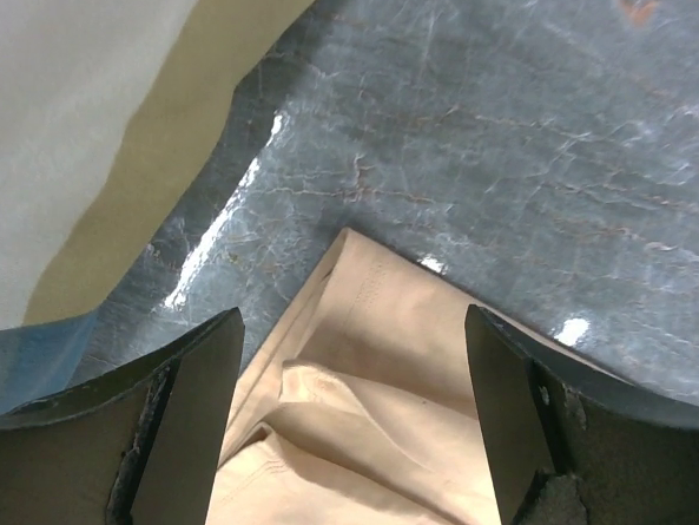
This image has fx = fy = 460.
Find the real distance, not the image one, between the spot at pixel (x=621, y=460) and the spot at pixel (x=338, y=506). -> 22.3 cm.
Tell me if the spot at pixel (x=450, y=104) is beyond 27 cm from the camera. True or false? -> False.
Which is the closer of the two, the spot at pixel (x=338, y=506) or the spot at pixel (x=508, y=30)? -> The spot at pixel (x=508, y=30).
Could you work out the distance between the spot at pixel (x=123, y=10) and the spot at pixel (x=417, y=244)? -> 16.3 cm.
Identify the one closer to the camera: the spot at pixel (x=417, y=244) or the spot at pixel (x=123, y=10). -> The spot at pixel (x=123, y=10).
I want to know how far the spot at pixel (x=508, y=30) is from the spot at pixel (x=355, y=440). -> 21.6 cm.
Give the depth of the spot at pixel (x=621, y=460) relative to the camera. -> 6.1 cm.
